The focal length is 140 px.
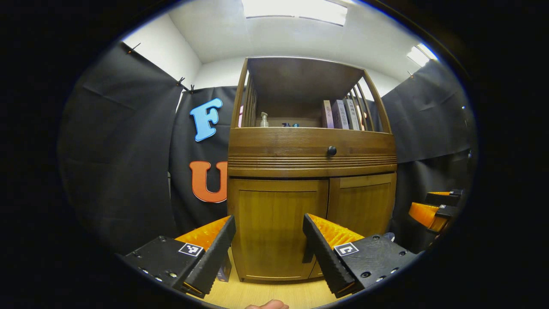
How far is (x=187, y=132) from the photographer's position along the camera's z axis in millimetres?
772

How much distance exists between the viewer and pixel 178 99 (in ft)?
2.323

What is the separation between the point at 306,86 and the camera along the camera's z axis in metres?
0.633

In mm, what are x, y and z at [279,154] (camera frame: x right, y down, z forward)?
(15, -6, 344)

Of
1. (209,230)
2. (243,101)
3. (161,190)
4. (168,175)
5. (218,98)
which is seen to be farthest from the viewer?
(218,98)

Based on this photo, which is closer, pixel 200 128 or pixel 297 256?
pixel 297 256

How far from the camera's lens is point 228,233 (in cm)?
11.3

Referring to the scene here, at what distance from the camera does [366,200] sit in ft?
1.093

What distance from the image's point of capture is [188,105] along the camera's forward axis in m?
0.800

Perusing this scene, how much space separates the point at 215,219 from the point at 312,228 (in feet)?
2.736

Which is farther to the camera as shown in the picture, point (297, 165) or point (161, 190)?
point (161, 190)

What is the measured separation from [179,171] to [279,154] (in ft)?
2.360

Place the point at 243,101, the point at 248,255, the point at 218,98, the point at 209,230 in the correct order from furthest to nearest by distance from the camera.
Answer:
the point at 218,98
the point at 243,101
the point at 248,255
the point at 209,230

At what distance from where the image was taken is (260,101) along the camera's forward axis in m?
0.752

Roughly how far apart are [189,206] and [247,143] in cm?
73.2

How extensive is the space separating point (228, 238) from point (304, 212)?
26.5 cm

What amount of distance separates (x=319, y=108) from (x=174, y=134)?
951 mm

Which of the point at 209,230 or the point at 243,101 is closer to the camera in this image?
the point at 209,230

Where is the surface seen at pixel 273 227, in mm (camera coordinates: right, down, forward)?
(0, 218, 325)

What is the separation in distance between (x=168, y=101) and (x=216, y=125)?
15.83 inches

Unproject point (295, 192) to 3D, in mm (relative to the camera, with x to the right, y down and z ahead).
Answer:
(57, 105, 333)

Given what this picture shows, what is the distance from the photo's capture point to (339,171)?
0.334 m

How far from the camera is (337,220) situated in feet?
1.080
